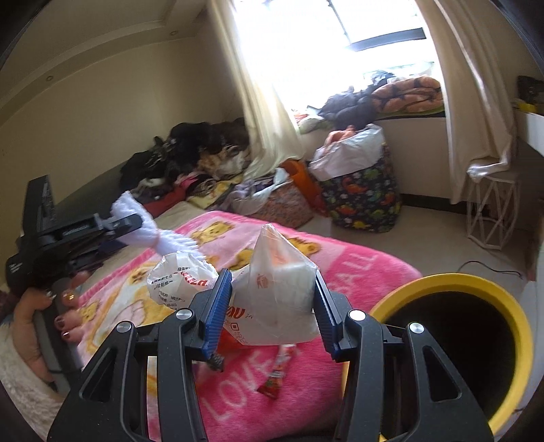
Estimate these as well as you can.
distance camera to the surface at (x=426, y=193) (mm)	1136
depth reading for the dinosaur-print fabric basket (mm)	1078
